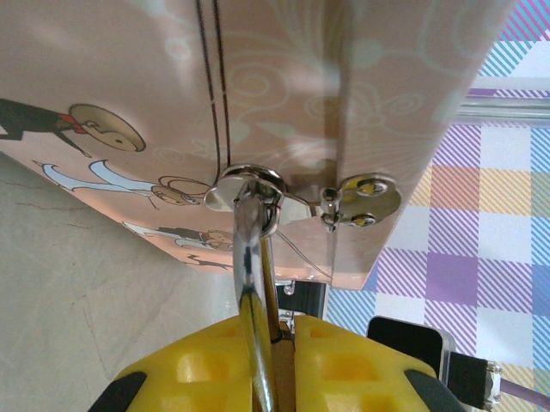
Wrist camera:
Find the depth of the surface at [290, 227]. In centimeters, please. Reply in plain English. The depth of the surface at [290, 227] is 9.3 centimeters.
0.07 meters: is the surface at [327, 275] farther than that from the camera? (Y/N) Y
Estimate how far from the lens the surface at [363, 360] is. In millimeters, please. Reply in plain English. The range from the camera to the surface at [363, 360] is 69 millimeters.
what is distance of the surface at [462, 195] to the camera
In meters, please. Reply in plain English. The depth of the surface at [462, 195] is 0.648 meters.
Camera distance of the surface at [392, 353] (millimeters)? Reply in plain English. Seen from the camera, the surface at [392, 353] lies at a depth of 69 millimeters.
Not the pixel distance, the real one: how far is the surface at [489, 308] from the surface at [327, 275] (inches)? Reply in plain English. The vector from the surface at [489, 308] to the surface at [327, 275] has a length of 24.0 inches.
